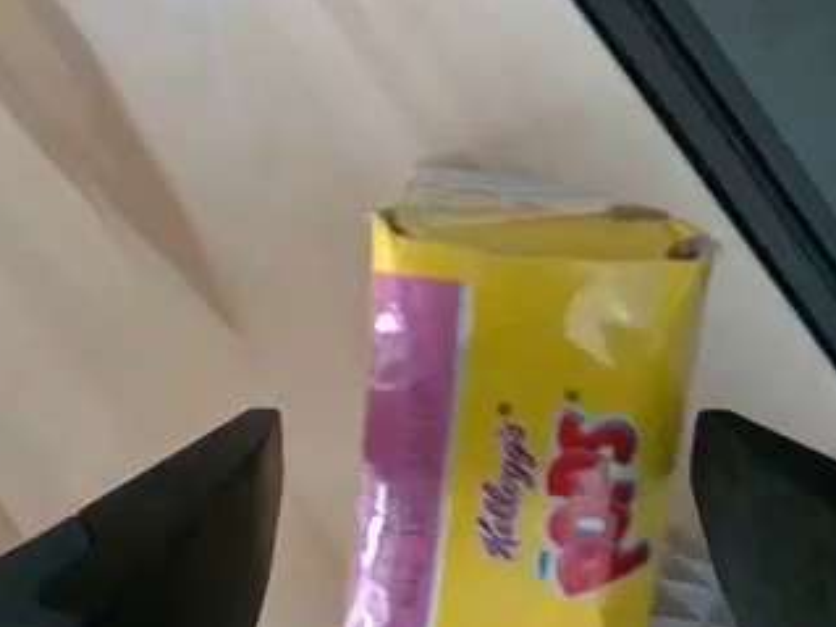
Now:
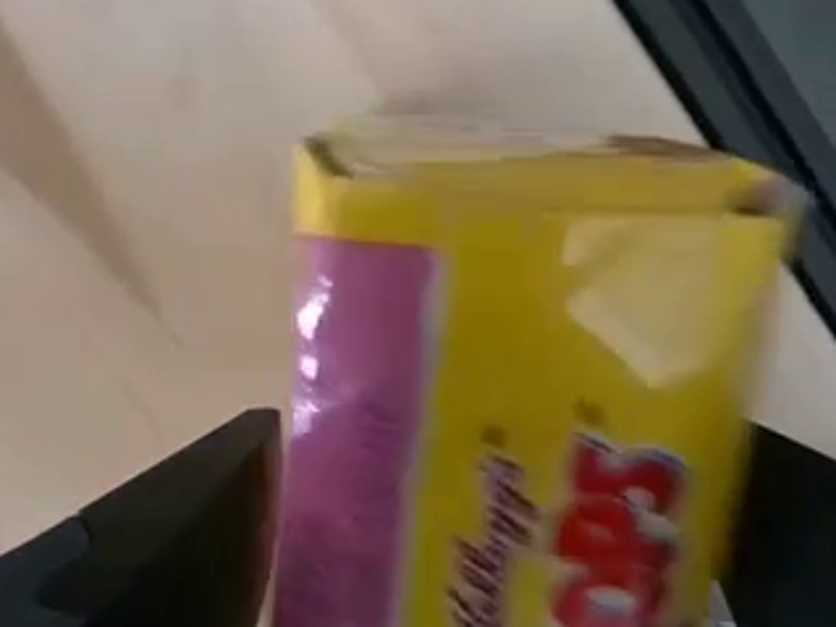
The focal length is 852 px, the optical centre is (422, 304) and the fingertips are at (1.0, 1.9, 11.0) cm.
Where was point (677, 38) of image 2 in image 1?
[681, 99]
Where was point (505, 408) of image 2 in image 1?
[514, 391]
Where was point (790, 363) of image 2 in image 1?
[789, 381]
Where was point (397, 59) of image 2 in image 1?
[442, 122]
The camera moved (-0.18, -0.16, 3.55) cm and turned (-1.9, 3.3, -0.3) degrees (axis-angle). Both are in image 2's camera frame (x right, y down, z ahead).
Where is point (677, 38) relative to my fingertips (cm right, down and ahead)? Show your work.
Same point in image 1: (681, 99)
Lens distortion: small
With the camera's turn undone = (681, 99) rotated by (1.9, -3.3, 0.3) degrees = (631, 74)
Parallax in x = 631 - 677 = -46 px
Pixels from centre = 631 - 422 = 209 px
Depth = (focal length × move right - pixels from centre × move ahead) / parallax = (852 × (-0.18) - 209 × 3.55) / (-46) = (-153.36 - 741.95) / (-46) = -895.31 / (-46) = 19.5 cm
Right of the camera = (x - centre x) × depth / focal length = (677 - 422) × 19.5 / 852 = 5.8 cm
Down from the camera = (y - centre y) × depth / focal length = (38 - 304) × 19.5 / 852 = -6.1 cm
Offset = (right, down, depth) - fingertips = (5.8, -6.1, 19.5) - (1.0, 1.9, 11.0) = (4.8, -8.0, 8.5) cm
Is that point where the fingertips would close? no
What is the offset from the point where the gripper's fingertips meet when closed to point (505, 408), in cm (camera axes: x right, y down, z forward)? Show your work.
Same point in image 1: (514, 391)
Lens distortion: small
With the camera's turn undone = (514, 391) rotated by (1.9, -3.3, 0.3) degrees = (464, 363)
Parallax in y = 363 - 408 = -45 px
Pixels from centre = 363 - 304 = 59 px
Depth = (focal length × move down - pixels from centre × move ahead) / parallax = (852 × (-0.16) - 59 × 3.55) / (-45) = (-136.32 - 209.45) / (-45) = -345.77 / (-45) = 7.7 cm
Right of the camera = (x - centre x) × depth / focal length = (505 - 422) × 7.7 / 852 = 0.8 cm
Down from the camera = (y - centre y) × depth / focal length = (408 - 304) × 7.7 / 852 = 0.9 cm
Offset = (right, down, depth) - fingertips = (0.8, 0.9, 7.7) - (1.0, 1.9, 11.0) = (-0.2, -1.0, -3.3) cm
Is that point where the fingertips would close? no
